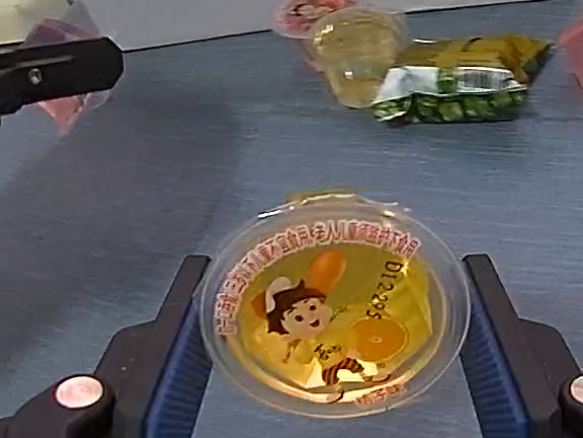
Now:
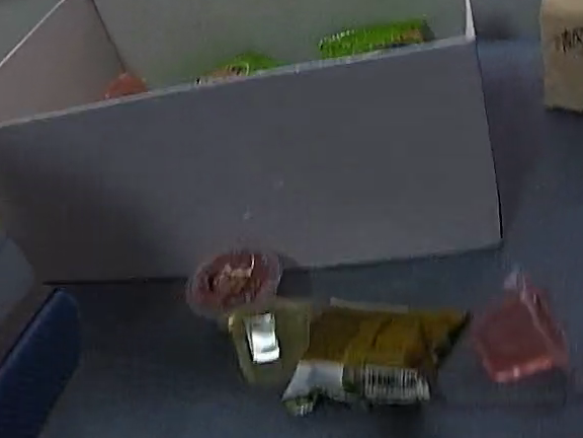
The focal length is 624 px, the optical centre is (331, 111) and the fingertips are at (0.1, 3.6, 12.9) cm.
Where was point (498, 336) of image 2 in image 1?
out of view
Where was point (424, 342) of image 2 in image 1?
[514, 53]
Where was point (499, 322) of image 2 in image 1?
out of view
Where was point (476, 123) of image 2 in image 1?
out of view
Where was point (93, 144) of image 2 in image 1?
out of view
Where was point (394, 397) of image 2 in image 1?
[489, 95]
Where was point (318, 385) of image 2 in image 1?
[410, 89]
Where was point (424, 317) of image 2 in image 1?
[511, 36]
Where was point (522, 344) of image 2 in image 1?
out of view
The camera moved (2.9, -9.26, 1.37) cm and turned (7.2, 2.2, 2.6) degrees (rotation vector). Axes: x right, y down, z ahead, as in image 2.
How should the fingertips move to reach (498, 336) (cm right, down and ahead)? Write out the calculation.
In image 1: out of view, so can't triangulate
Estimated depth: about 23.9 cm
Right of the camera: about 6.9 cm
Down from the camera: about 9.2 cm
Offset = (right, down, depth) - fingertips = (6.9, 9.2, 23.9) - (0.1, 3.6, 12.9) = (6.8, 5.6, 11.0) cm
Between the fingers? no
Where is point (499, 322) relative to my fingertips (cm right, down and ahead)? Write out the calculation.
In image 1: out of view, so can't triangulate
Estimated depth: about 23.8 cm
Right of the camera: about 6.9 cm
Down from the camera: about 8.6 cm
Offset = (right, down, depth) - fingertips = (6.9, 8.6, 23.8) - (0.1, 3.6, 12.9) = (6.8, 5.0, 10.9) cm
Between the fingers? no
